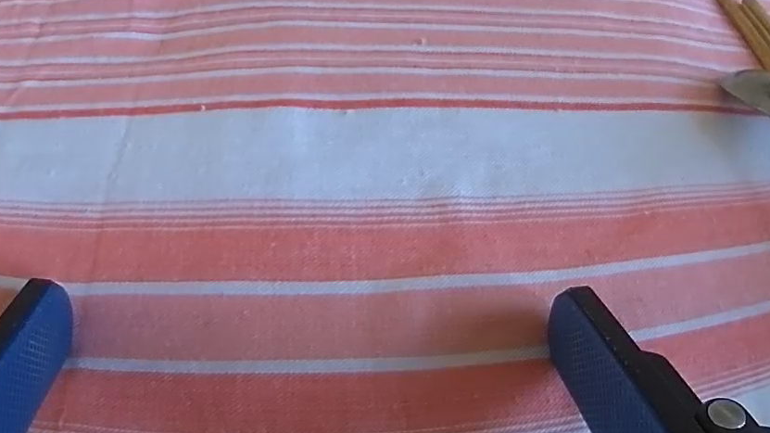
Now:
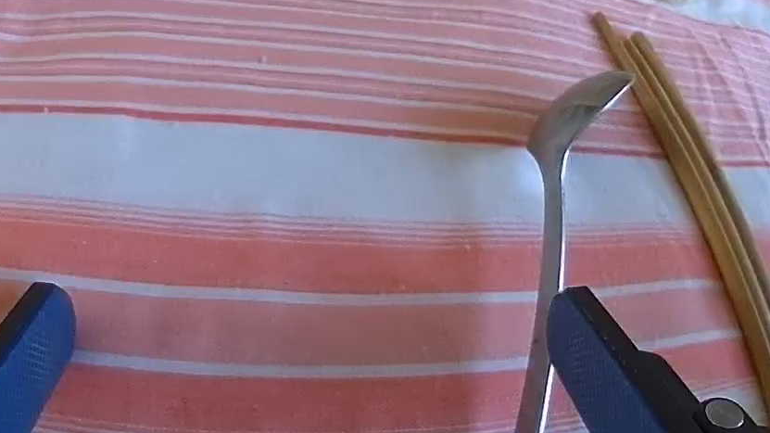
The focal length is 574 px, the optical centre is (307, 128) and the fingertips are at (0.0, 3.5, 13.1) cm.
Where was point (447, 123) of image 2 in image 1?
[612, 94]
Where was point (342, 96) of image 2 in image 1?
[508, 73]
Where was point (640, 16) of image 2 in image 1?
out of view
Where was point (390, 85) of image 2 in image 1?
[549, 60]
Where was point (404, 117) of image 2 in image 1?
[572, 90]
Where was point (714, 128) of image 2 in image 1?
out of view
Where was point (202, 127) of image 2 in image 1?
[379, 113]
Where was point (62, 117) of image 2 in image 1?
[225, 114]
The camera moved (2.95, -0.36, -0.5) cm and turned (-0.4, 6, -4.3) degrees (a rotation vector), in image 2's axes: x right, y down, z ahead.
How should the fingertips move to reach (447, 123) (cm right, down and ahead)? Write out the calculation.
Match in image 1: (612, 94)
Lens distortion: too large to triangulate
Estimated depth ≈ 15.7 cm
Right of the camera = (x - centre x) · depth / focal length = (447 - 307) · 15.7 / 574 = 3.8 cm
Down from the camera = (y - centre y) · depth / focal length = (123 - 128) · 15.7 / 574 = -0.1 cm
Offset = (right, down, depth) - fingertips = (3.8, -0.1, 15.7) - (0.0, 3.5, 13.1) = (3.8, -3.6, 2.6) cm
Between the fingers? no
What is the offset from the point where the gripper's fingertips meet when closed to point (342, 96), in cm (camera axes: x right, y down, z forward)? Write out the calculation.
Match in image 1: (508, 73)
Lens distortion: too large to triangulate
Estimated depth ≈ 15.7 cm
Right of the camera = (x - centre x) · depth / focal length = (342 - 307) · 15.7 / 574 = 1.0 cm
Down from the camera = (y - centre y) · depth / focal length = (96 - 128) · 15.7 / 574 = -0.9 cm
Offset = (right, down, depth) - fingertips = (1.0, -0.9, 15.7) - (0.0, 3.5, 13.1) = (1.0, -4.4, 2.6) cm
Between the fingers? no
